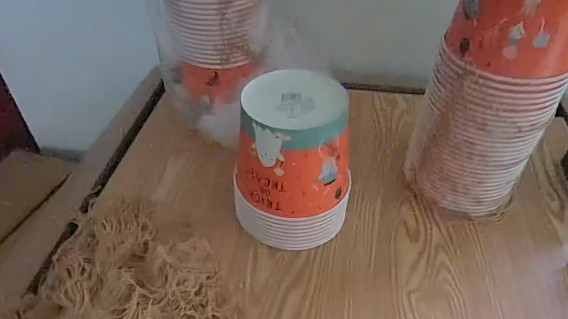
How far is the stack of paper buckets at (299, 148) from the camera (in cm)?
57.3
